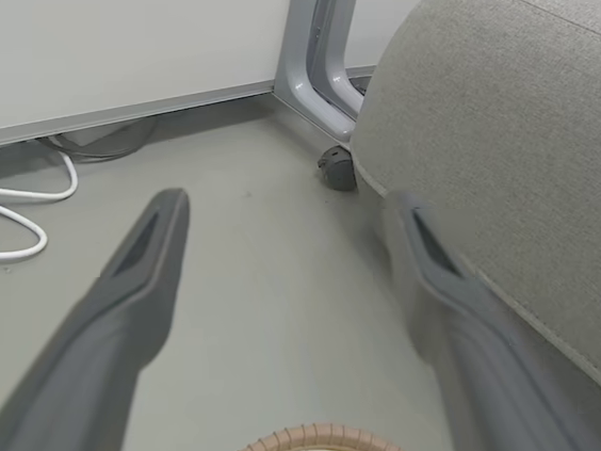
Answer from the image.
Report the point-to-point distance between the grey partition post seen at (328, 46) and the surface at (503, 7).
A. 304.9 cm
B. 152.8 cm
C. 38.3 cm
D. 76.5 cm
C
Estimate depth: the grey partition post seen at (328, 46).
A. 38.1 cm
B. 74.4 cm
B
Quick sanity check: the surface at (236, 353) more than 20 cm out from the camera?
A. No
B. Yes
B
Could you check which is nearer to the camera, the surface at (476, 125) or the surface at (334, 115)?
A. the surface at (476, 125)
B. the surface at (334, 115)
A
How far back from the lens is the surface at (288, 38)?
A. 21.5 cm
B. 39.0 cm
C. 128.5 cm
D. 70.8 cm
D
Work out which of the surface at (306, 176) and the surface at (503, 7) is closer to the camera.
A. the surface at (306, 176)
B. the surface at (503, 7)
B
Guess how far the surface at (120, 138) is from the lens.
A. 68.4 cm
B. 36.3 cm
A
